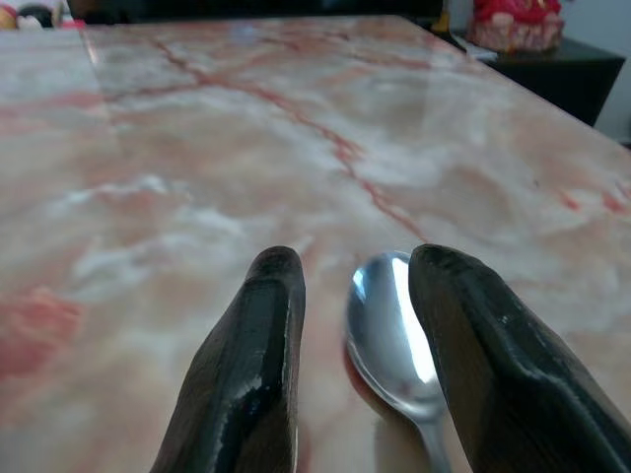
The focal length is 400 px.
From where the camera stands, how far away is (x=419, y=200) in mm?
224

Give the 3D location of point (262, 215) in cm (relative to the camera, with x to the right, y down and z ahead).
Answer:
(-2.8, -0.9, 21.4)

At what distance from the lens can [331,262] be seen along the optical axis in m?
0.183

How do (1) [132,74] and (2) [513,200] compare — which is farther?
(1) [132,74]

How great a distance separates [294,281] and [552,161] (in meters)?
0.246

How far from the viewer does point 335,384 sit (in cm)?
13.4

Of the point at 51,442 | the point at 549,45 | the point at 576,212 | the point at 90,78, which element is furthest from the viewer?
the point at 549,45

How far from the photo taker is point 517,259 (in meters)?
0.183

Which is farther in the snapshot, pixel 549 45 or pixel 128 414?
pixel 549 45

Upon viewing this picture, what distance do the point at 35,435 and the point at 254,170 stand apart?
0.173 m

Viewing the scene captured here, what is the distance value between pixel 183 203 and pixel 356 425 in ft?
0.507

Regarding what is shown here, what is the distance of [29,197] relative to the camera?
9.14 inches

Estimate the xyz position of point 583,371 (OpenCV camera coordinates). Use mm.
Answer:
(42, 21, 60)

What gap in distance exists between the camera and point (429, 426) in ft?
0.399

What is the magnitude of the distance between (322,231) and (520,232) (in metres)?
0.101

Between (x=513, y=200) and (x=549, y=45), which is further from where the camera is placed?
(x=549, y=45)

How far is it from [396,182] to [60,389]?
19.2cm

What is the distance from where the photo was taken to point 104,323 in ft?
0.516

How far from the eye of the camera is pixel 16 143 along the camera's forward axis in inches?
11.54

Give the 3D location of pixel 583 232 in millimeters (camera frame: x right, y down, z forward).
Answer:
(137, 0, 200)

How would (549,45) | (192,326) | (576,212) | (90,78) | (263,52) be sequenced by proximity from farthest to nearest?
1. (549,45)
2. (263,52)
3. (90,78)
4. (576,212)
5. (192,326)

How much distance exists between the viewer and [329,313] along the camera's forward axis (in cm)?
15.7

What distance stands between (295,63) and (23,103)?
0.894ft
